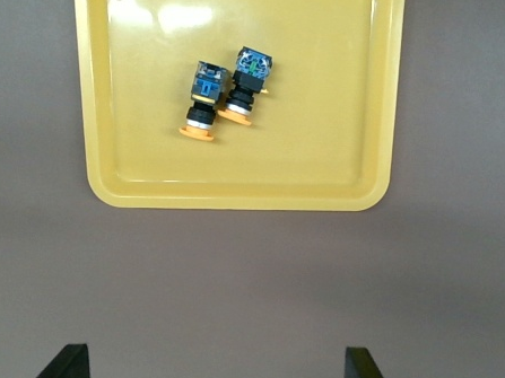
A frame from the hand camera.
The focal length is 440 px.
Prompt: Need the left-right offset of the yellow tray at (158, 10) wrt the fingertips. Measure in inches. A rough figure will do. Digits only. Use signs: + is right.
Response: -3

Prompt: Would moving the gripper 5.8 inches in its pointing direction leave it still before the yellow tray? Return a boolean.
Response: true

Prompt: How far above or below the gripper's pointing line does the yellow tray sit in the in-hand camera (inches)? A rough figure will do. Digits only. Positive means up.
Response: 9

